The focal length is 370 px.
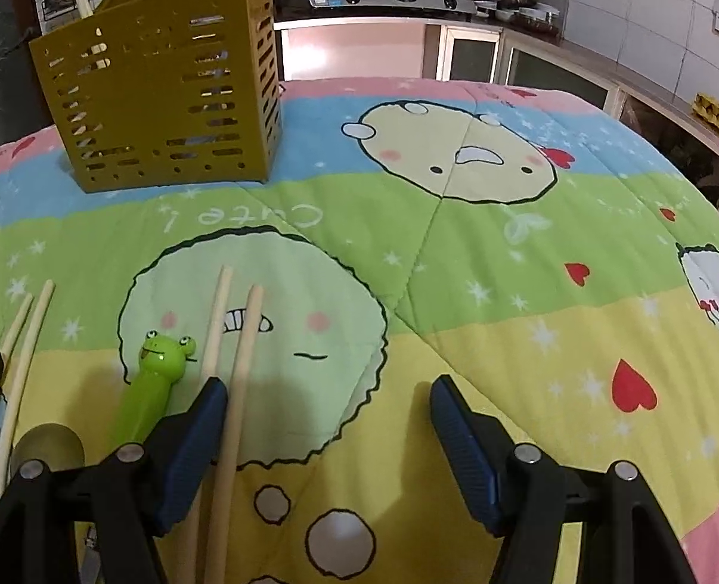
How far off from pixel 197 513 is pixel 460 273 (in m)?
0.142

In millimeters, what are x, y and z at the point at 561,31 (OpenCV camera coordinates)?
(1059, -1285, 1294)

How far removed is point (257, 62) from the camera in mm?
168

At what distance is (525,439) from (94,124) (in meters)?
0.287

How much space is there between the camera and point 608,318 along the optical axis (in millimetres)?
142

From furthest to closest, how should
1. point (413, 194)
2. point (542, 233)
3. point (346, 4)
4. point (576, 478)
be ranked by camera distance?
1. point (346, 4)
2. point (413, 194)
3. point (542, 233)
4. point (576, 478)

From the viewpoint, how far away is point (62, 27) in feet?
0.384

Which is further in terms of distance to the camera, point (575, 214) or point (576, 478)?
point (575, 214)

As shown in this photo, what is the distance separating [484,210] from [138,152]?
218mm

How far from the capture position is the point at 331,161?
22.5 cm

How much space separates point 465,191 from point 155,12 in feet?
0.666

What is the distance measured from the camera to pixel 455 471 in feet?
0.299

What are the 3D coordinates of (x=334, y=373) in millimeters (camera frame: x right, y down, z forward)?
(-9, 30, 131)

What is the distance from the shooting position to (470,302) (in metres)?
0.151

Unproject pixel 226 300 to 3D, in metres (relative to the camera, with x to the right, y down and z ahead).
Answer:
(-0.056, 0.004, 0.148)

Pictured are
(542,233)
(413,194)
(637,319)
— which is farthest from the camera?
(413,194)

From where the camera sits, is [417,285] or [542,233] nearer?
[417,285]

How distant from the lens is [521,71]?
1.162m

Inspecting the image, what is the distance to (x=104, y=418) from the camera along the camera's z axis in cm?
11.0

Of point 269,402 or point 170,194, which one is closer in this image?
point 269,402

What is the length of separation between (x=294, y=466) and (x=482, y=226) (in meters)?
0.145

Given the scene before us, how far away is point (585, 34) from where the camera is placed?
1211mm

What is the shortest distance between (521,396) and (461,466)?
48 mm
